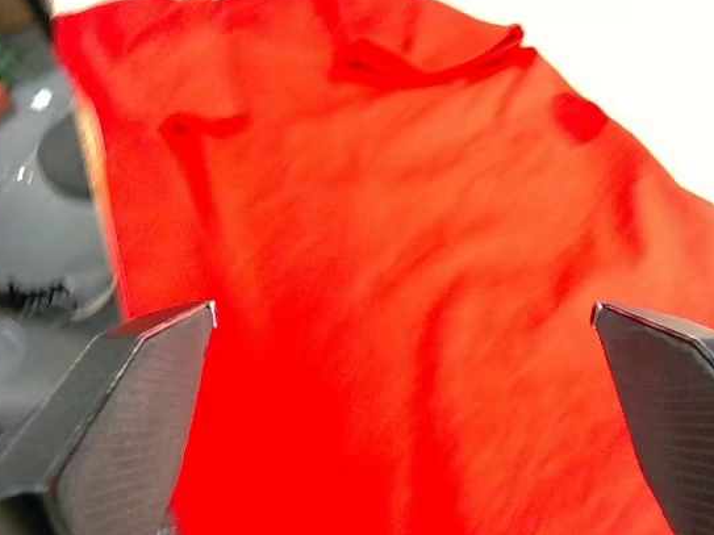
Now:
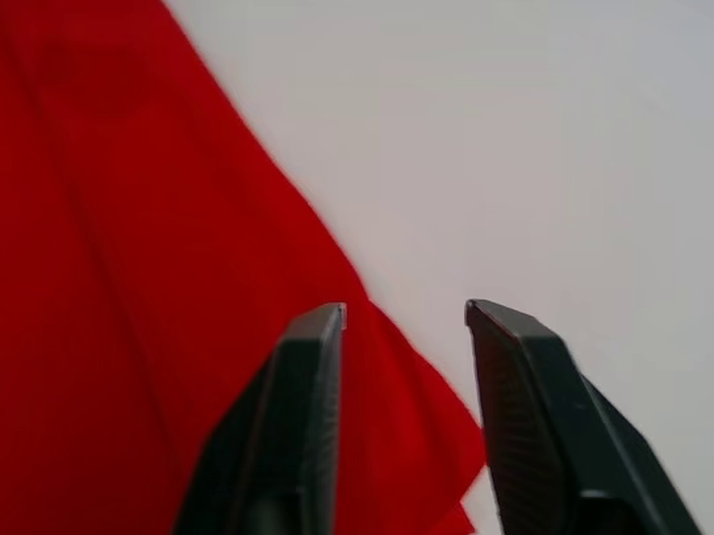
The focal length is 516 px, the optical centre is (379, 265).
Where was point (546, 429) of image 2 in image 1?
on the gripper
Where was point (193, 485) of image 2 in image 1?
on the gripper
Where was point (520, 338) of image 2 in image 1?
on the gripper
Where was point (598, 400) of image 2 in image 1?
on the gripper
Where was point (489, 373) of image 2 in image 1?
on the gripper
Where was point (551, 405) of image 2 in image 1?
on the gripper
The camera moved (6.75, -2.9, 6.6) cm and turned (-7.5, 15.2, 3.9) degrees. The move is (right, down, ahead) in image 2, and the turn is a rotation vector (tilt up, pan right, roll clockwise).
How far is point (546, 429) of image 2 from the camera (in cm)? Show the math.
Same point in image 1: it moves with the camera, so can't triangulate
Estimated depth ≈ 6.2 cm
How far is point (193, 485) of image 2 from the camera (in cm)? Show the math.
Same point in image 1: it moves with the camera, so can't triangulate
Estimated depth ≈ 6.0 cm
